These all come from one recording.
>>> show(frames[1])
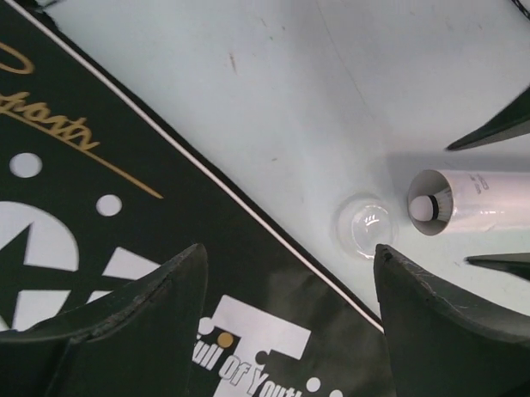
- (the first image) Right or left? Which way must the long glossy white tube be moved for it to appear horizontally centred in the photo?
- Left.
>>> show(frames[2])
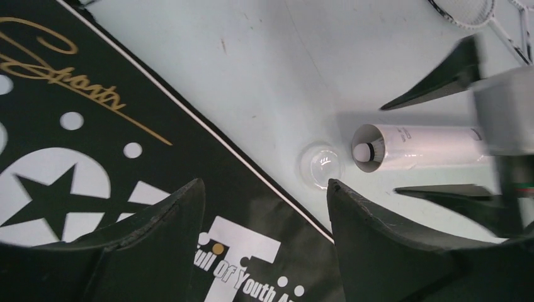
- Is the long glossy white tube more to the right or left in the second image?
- Right.
